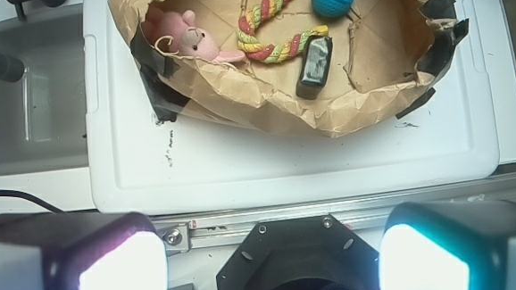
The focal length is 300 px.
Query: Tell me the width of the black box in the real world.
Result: Approximately 0.023 m
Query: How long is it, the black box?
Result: Approximately 0.059 m
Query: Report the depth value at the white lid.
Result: Approximately 0.283 m
